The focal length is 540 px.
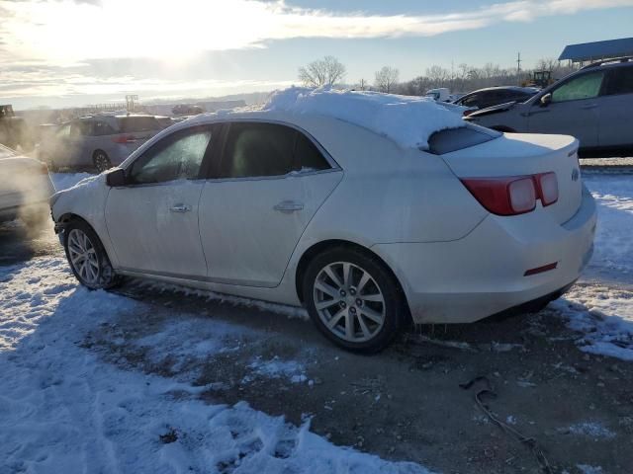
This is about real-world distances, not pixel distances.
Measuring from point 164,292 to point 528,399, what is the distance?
11.5ft

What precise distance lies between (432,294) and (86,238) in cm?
361

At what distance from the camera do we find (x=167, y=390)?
341 cm

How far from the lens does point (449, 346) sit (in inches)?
145

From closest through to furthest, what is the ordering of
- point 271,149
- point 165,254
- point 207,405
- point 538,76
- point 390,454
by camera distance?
point 390,454 < point 207,405 < point 271,149 < point 165,254 < point 538,76

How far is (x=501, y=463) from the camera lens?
2.53 m

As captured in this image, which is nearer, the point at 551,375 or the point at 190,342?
the point at 551,375

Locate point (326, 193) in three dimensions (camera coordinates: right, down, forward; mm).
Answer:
(68, -286, 3492)

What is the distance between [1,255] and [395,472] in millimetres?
6576

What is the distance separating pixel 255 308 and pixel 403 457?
7.37 ft

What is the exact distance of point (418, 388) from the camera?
3.23 meters

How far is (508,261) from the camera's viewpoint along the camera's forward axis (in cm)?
301

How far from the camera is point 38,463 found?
2.78 meters

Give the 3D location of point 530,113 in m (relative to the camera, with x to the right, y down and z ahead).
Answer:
(3.99, -2.31, 10.02)

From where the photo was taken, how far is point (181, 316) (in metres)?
4.61

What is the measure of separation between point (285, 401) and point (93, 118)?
15307mm

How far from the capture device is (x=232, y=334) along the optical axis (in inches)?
163

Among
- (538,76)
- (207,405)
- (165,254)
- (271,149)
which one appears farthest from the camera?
(538,76)

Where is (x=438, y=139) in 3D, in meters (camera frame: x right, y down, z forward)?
(0.81, -0.64, 3.55)

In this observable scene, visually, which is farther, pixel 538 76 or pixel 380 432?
pixel 538 76

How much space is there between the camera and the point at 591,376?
318 centimetres

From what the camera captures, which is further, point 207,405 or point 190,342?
point 190,342

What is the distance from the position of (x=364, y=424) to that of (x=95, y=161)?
48.2 feet
